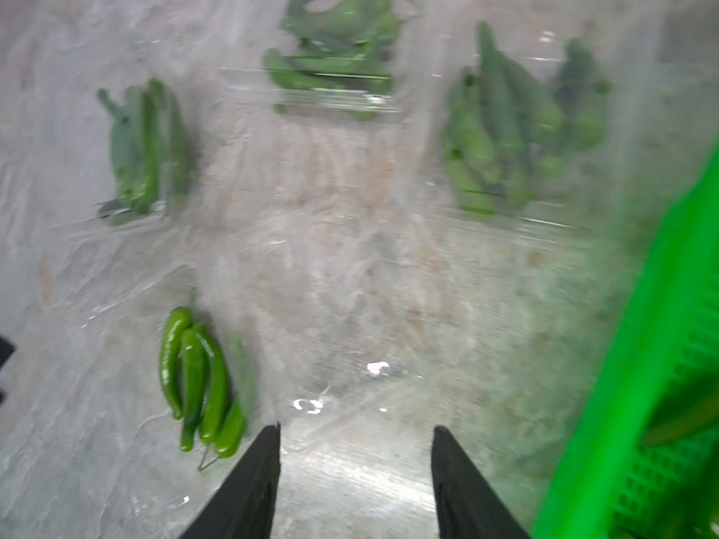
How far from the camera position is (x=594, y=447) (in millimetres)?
143

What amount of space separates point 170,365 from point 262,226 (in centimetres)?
15.1

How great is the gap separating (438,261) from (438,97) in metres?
0.139

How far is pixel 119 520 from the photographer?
311 mm

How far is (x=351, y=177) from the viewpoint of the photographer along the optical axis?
0.286 meters

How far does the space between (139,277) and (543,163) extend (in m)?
0.396

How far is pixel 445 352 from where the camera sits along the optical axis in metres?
0.254

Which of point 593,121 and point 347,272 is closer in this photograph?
point 593,121

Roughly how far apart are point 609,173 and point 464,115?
0.126 metres

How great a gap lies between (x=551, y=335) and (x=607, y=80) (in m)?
0.200

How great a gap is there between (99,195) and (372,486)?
16.30 inches

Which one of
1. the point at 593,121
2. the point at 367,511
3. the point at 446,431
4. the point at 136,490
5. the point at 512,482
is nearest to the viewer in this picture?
the point at 446,431

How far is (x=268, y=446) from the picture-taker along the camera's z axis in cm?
7.9

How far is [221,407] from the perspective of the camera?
0.278 m

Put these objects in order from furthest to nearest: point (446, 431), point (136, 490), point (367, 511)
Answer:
point (136, 490)
point (367, 511)
point (446, 431)

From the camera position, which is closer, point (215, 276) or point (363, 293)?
point (363, 293)

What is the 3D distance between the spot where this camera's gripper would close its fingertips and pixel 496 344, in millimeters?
187

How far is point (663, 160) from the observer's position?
9.07 inches

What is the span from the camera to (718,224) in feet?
0.449

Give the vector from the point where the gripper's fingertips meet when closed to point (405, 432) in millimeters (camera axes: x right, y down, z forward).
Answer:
(37, 78, 160)

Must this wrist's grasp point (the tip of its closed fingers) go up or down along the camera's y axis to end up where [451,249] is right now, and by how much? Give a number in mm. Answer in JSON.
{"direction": "up", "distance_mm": 67}

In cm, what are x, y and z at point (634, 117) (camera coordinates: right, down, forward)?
(21.9, -11.3, 23.7)

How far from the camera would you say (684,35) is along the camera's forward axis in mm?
235

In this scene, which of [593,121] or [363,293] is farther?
[363,293]

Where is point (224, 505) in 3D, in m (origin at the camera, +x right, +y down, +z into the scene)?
(-0.027, 0.044, 0.061)

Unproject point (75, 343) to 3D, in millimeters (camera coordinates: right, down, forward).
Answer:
(-320, 78, 344)

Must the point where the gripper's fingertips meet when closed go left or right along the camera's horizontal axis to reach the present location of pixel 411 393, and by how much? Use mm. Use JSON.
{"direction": "right", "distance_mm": 42}
